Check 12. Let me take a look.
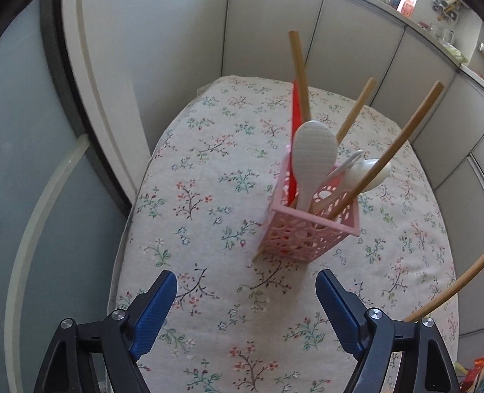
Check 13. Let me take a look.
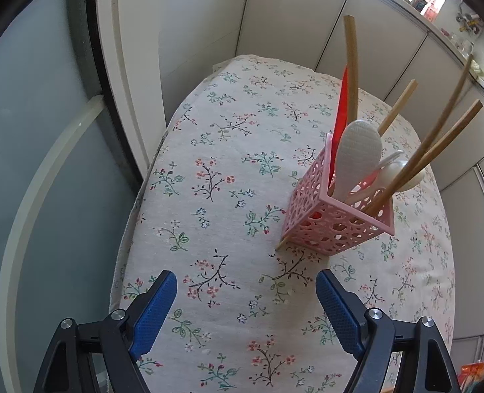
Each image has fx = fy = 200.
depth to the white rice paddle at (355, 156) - 14.2 centimeters
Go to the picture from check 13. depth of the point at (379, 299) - 20.1 centimeters
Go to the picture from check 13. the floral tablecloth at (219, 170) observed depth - 25.1 centimeters
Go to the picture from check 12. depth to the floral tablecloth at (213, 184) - 28.1 centimeters
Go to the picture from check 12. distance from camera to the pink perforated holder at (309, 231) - 17.1 centimeters
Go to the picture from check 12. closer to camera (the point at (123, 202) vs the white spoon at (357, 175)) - the white spoon at (357, 175)
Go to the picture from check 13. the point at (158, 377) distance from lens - 12.7 centimeters
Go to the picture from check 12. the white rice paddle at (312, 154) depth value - 16.1 centimeters
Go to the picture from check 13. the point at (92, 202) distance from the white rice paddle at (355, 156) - 23.1 centimeters
